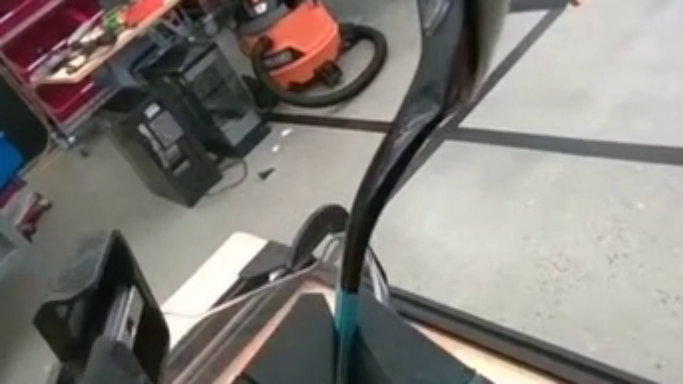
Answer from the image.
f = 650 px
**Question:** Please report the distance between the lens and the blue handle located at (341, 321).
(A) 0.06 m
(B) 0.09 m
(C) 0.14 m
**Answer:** (B) 0.09 m

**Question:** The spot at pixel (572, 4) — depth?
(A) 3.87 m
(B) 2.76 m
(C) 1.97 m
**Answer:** (B) 2.76 m

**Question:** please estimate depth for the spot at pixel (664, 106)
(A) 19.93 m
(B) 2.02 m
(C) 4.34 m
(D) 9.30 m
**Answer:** (B) 2.02 m

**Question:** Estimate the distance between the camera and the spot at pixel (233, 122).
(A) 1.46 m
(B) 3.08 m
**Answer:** (B) 3.08 m

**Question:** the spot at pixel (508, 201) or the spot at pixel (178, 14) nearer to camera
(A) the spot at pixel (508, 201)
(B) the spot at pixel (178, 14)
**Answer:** (A) the spot at pixel (508, 201)

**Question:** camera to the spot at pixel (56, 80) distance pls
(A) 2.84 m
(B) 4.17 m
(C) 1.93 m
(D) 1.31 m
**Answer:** (A) 2.84 m

